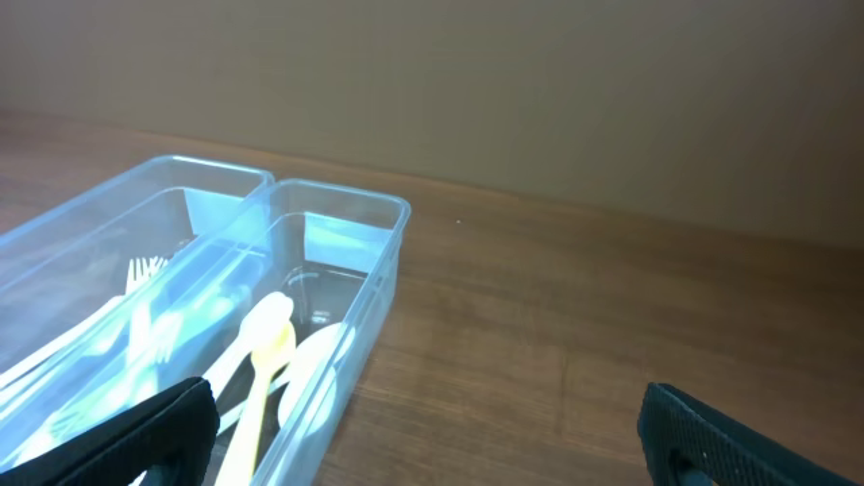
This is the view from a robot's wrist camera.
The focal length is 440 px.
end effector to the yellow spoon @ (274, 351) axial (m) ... 0.206
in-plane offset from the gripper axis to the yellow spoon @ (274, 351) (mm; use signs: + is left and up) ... 123, -152
